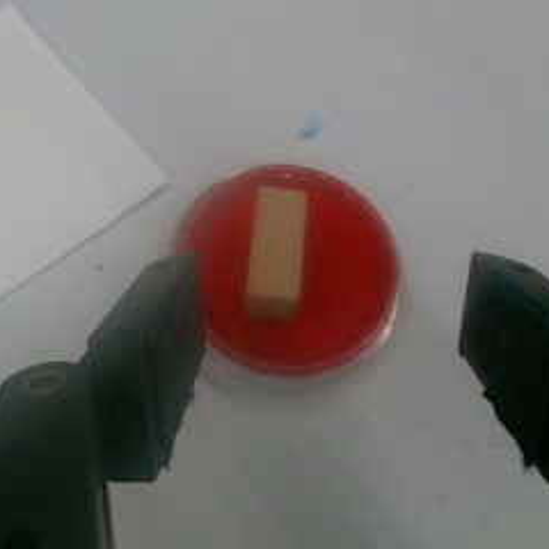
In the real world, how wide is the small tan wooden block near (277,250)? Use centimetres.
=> The small tan wooden block near (277,250): about 1.6cm.
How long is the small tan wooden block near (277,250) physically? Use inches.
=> around 1.5in
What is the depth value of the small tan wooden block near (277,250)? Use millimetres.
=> Depth: 144mm.
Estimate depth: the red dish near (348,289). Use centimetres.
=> It's roughly 16.9cm from the lens.
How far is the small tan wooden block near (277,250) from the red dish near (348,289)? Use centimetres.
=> Roughly 3.6cm in a straight line.
